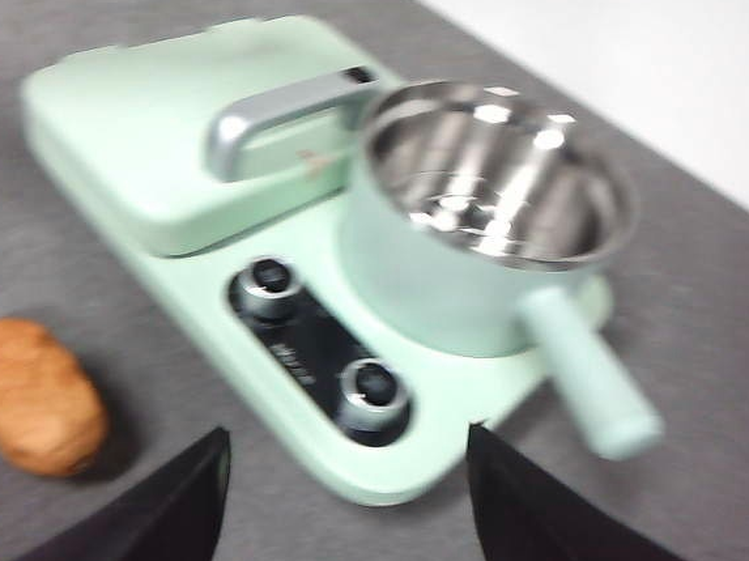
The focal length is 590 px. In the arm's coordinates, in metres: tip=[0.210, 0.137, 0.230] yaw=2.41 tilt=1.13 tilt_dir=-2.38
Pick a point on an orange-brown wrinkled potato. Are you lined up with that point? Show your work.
Orange-brown wrinkled potato: pixel (28, 390)
Where the gripper would land if lowered vertically: below the image
Offset right in the image ≈ -0.132 m
Offset up in the image ≈ 0.104 m
Image right, in the arm's axes = (cos(yaw), sin(yaw)) = (cos(2.41), sin(2.41)) = (-0.744, 0.668)
Image up, in the arm's axes = (-sin(yaw), cos(yaw)) = (-0.668, -0.744)
Move = offset right × image right + offset up × image up = -0.132 × (-0.744, 0.668) + 0.104 × (-0.668, -0.744) = (0.029, -0.166) m
Goal = tip + move = (0.210, 0.137) + (0.029, -0.166) = (0.239, -0.029) m
Distance to move = √(0.029² + (-0.166)²) = 0.169 m
Lined up (within 0.02 m)? 0.169 ≥ 0.02, so no
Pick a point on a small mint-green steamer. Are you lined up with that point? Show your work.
Small mint-green steamer: pixel (120, 119)
Where the gripper would land if lowered vertically: below the image
Offset right in the image ≈ -0.126 m
Offset up in the image ≈ 0.268 m
Image right, in the arm's axes = (cos(yaw), sin(yaw)) = (cos(2.41), sin(2.41)) = (-0.744, 0.668)
Image up, in the arm's axes = (-sin(yaw), cos(yaw)) = (-0.668, -0.744)
Move = offset right × image right + offset up × image up = -0.126 × (-0.744, 0.668) + 0.268 × (-0.668, -0.744) = (-0.085, -0.284) m
Goal = tip + move = (0.210, 0.137) + (-0.085, -0.284) = (0.125, -0.147) m
Distance to move = √((-0.085)² + (-0.284)²) = 0.296 m
Lined up (within 0.02 m)? 0.296 ≥ 0.02, so no
